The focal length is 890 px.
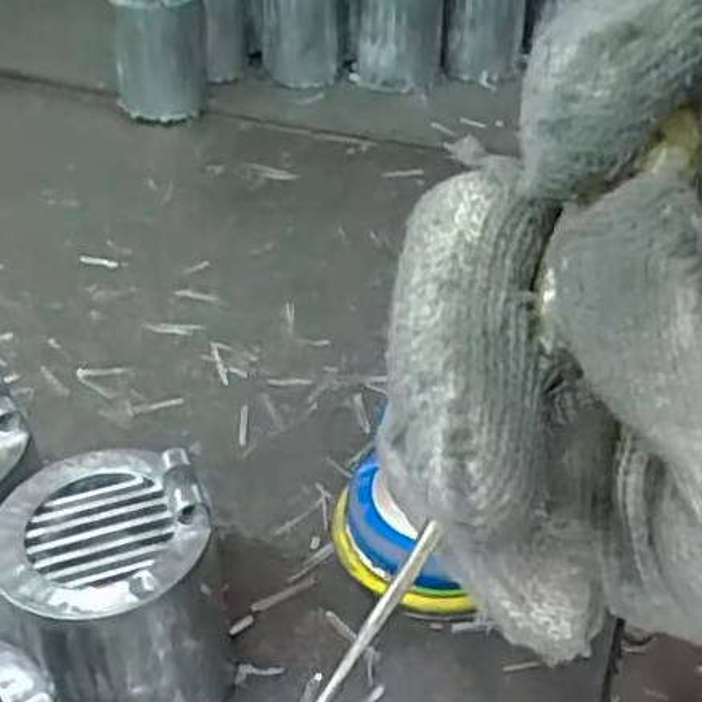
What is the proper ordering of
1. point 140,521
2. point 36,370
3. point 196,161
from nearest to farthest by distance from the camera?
point 140,521 < point 36,370 < point 196,161

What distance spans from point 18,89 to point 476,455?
3.265 feet

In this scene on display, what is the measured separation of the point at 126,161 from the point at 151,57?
0.128 metres

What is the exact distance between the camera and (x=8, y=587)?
33.7cm

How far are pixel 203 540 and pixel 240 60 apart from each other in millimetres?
775

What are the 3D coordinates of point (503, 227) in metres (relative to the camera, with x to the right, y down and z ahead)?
(0.025, -0.020, 0.147)

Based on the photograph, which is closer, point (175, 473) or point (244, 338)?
point (175, 473)

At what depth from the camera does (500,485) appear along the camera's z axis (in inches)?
5.31

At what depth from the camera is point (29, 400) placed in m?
0.590

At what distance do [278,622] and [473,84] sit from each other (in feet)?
2.345

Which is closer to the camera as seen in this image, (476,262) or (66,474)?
(476,262)

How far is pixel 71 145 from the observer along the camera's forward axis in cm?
88.3

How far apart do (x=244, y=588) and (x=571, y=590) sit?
347mm

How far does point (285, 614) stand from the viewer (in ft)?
1.518

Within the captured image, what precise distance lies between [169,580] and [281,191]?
0.514 m

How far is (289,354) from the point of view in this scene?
62.7 cm

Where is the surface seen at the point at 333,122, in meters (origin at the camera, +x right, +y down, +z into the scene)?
(-0.018, -0.231, 0.910)

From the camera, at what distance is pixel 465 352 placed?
0.450ft

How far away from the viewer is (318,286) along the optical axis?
2.272 feet

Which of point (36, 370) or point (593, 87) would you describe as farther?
point (36, 370)

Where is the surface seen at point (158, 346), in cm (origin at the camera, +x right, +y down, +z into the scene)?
(-13.7, -0.3, 63.8)

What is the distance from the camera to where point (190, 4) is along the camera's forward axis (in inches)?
34.59

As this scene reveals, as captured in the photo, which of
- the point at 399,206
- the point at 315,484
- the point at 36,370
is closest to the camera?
the point at 315,484
